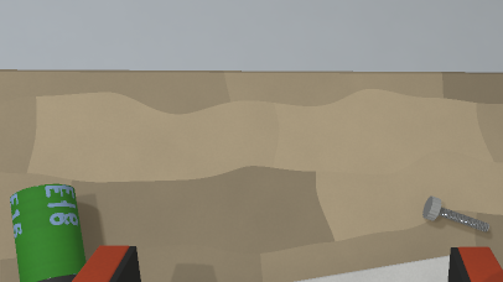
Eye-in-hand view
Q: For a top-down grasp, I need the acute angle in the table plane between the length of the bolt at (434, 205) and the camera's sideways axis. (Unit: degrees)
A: 18
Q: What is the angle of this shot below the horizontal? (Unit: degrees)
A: 68
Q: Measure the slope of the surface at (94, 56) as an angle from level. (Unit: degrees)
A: 0
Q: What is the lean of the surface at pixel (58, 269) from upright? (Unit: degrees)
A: 73
